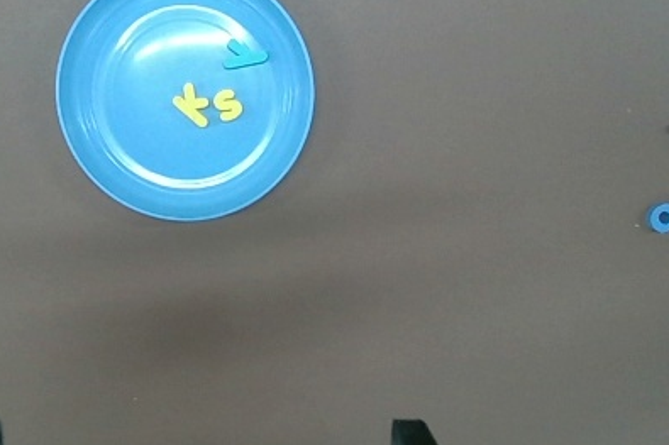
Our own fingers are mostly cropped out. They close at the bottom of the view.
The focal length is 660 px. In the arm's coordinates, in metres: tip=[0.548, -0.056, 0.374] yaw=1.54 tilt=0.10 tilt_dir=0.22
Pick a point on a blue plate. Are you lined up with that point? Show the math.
Blue plate: pixel (185, 78)
Spot straight below the gripper: (216, 179)
Gap right in the picture ≈ -0.022 m
Gap up in the picture ≈ 0.080 m
Picture right, in the arm's axes = (cos(yaw), sin(yaw)) = (cos(1.54), sin(1.54)) = (0.031, 1.000)
Picture up, in the arm's axes = (-sin(yaw), cos(yaw)) = (-1.000, 0.031)
Move = gap right × picture right + gap up × picture up = -0.022 × (0.031, 1.000) + 0.080 × (-1.000, 0.031) = (-0.081, -0.020) m
New position = tip + move = (0.548, -0.056) + (-0.081, -0.020) = (0.467, -0.076) m
Length of the move = √((-0.081)² + (-0.020)²) = 0.083 m
Lined up (within 0.02 m)? 0.083 ≥ 0.02, so no
